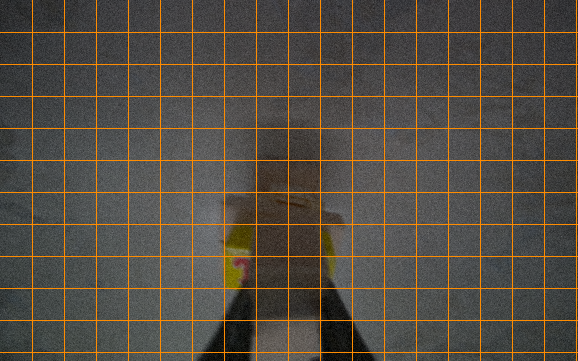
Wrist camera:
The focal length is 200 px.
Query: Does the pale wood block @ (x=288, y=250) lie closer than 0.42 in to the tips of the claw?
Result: no
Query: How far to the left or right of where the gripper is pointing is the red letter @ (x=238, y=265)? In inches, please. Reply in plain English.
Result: 1.0 in to the left to line up with the red letter @ (x=238, y=265).
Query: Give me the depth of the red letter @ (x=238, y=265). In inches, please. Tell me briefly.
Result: Maybe 4.3 in.
